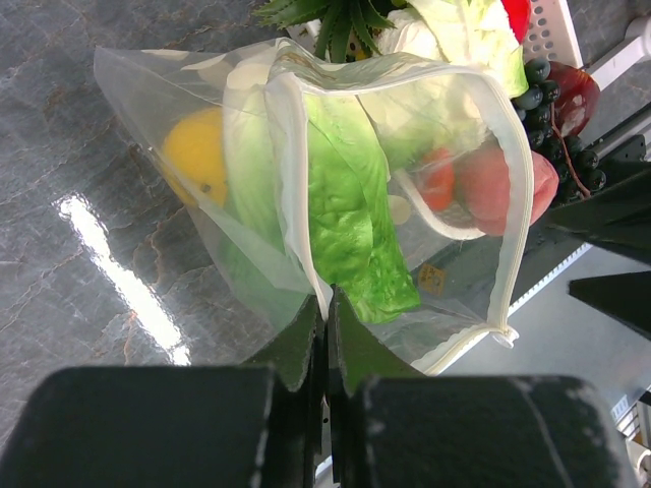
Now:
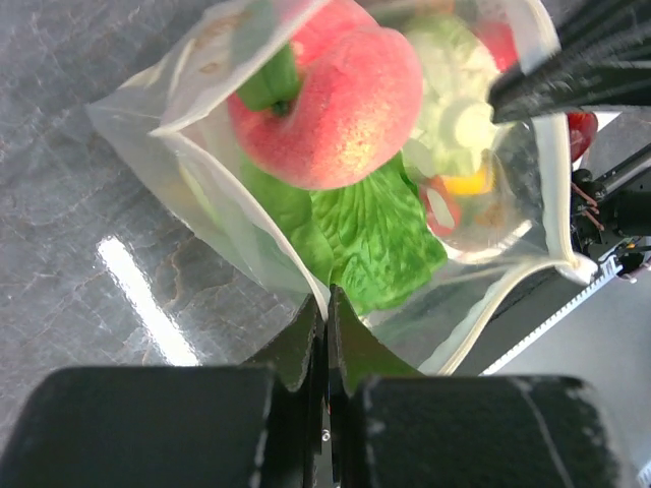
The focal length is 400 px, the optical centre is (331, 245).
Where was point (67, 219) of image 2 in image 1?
[27, 198]
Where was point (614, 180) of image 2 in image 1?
[602, 148]
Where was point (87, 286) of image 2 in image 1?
[57, 272]
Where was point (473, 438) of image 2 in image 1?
on the gripper
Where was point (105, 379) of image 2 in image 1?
on the gripper
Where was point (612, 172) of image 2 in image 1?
[600, 140]
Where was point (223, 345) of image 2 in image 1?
[210, 328]
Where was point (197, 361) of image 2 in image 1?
[185, 348]
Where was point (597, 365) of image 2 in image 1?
[572, 329]
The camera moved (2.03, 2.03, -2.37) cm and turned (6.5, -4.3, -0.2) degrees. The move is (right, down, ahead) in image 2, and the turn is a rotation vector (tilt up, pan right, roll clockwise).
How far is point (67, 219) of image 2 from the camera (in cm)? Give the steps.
Same point in image 1: (27, 198)
Lens distortion: small
Corrected for the turn = (27, 198) rotated by (-6.5, 4.3, 0.2) degrees = (74, 244)
Shift in y = 244 - 219 = 25 px
Pixels from centre = 244 - 245 = -1 px
Depth = (focal length * move down - pixels from centre * move ahead) / shift = (400 * 2.03 - (-1) * (-2.37)) / 25 = (812 - 2.37) / 25 = 809.63 / 25 = 32.4 cm
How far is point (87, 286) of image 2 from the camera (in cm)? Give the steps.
Same point in image 1: (57, 272)
Lens distortion: small
Corrected for the turn = (57, 272) rotated by (-6.5, 4.3, 0.2) degrees = (96, 315)
Shift in y = 315 - 286 = 29 px
Pixels from centre = 315 - 245 = 70 px
Depth = (focal length * move down - pixels from centre * move ahead) / shift = (400 * 2.03 - 70 * (-2.37)) / 29 = (812 - (-165.9)) / 29 = 977.9 / 29 = 33.7 cm
